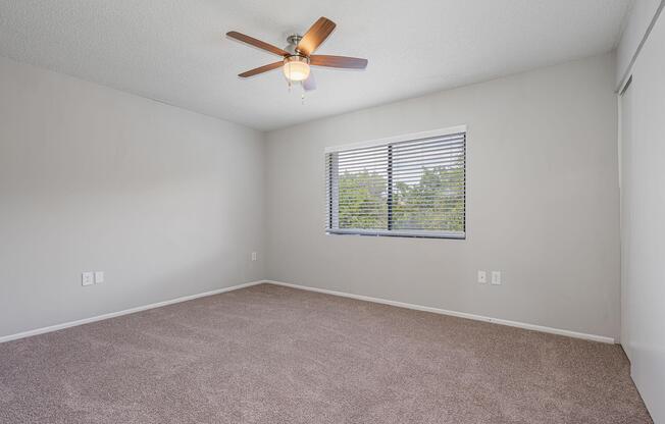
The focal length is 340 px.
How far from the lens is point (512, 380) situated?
2.12m

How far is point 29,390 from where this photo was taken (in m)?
2.01

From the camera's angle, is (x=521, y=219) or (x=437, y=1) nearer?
(x=437, y=1)

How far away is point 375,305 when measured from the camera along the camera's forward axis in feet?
12.8

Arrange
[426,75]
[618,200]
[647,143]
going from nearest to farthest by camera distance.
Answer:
[647,143] < [618,200] < [426,75]

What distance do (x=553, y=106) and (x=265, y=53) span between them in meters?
2.48

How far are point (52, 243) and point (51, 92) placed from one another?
4.46ft

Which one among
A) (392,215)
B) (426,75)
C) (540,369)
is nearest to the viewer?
(540,369)

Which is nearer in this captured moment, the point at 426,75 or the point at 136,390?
the point at 136,390

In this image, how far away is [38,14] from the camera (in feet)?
7.32

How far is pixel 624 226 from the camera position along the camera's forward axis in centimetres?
250

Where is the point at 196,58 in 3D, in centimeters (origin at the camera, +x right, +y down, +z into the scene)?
(-113, -128, 284)

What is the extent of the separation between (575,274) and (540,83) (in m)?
1.68

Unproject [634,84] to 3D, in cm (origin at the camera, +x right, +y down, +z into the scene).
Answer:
(186, -79, 211)

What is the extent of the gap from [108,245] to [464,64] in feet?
12.5

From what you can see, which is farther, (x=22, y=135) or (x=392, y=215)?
(x=392, y=215)

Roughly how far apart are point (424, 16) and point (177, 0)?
61.7 inches

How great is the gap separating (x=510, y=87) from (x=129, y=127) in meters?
3.84

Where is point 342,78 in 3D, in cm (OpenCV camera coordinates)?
(9, -126, 324)

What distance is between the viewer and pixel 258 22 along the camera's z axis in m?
2.33

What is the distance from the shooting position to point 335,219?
457cm

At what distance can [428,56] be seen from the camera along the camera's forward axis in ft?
9.18

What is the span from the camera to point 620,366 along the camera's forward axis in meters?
2.29
